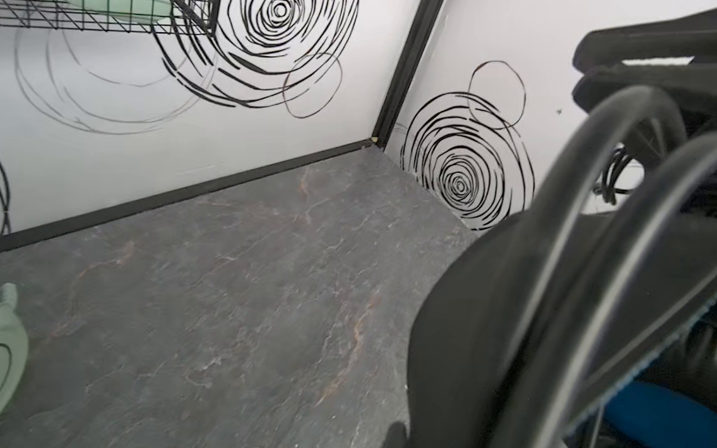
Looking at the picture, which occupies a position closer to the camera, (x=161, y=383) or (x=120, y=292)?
(x=161, y=383)

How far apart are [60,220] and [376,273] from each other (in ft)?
1.316

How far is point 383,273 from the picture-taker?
2.110 feet

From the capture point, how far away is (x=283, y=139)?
0.757 metres

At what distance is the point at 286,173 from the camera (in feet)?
2.422

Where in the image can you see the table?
(214, 305)

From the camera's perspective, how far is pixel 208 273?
22.00 inches

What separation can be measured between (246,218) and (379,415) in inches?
12.51

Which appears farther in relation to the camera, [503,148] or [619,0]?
[503,148]

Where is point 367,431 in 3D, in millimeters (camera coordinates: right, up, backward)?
(14, -209, -475)

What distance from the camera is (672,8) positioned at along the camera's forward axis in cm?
51.8

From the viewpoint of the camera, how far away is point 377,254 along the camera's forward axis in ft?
2.188

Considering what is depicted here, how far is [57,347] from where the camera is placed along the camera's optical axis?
45.8cm

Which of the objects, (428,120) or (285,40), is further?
(428,120)

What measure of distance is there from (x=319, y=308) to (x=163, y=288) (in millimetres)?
178

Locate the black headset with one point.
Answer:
(483, 337)

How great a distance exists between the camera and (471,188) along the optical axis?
833 mm

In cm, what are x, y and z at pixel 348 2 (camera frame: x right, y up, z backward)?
(-1.2, 32.7, -65.9)

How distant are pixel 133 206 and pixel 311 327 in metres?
0.287
